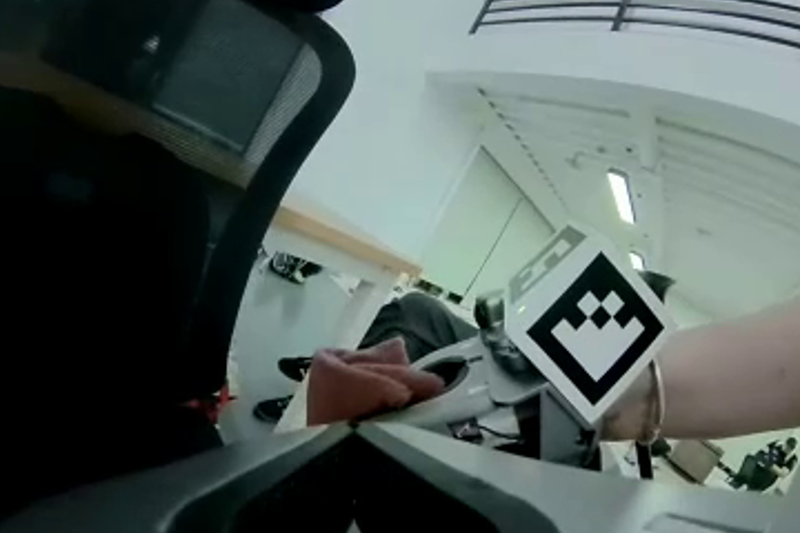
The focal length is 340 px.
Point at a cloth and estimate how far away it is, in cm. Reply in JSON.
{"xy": [361, 380], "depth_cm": 19.4}
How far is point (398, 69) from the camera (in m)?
2.919
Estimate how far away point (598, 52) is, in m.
1.801
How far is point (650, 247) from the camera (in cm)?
411.9
